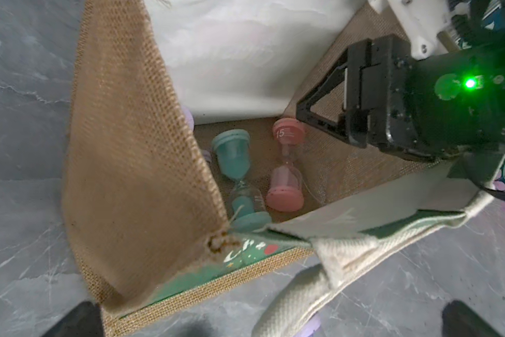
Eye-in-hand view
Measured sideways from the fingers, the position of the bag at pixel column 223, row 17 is 4.5 centimeters left.
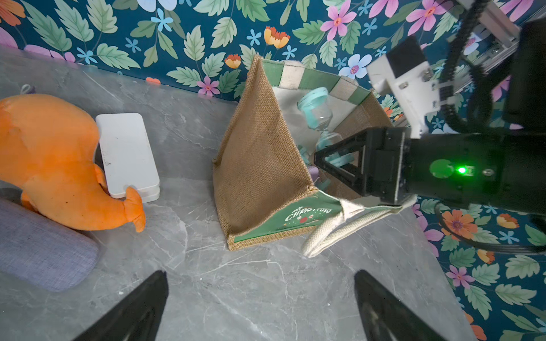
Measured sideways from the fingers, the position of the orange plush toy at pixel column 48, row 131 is 26.9 centimeters left.
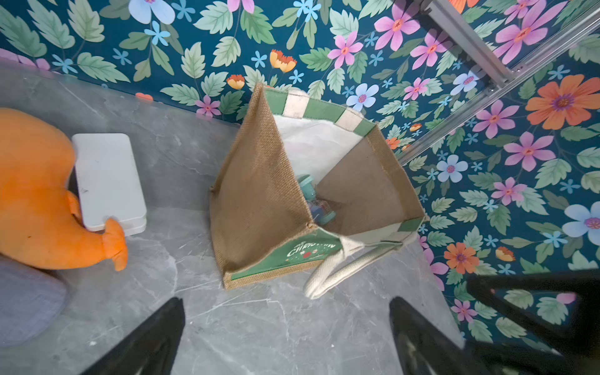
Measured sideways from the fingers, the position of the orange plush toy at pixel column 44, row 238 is 27.0 centimeters left.
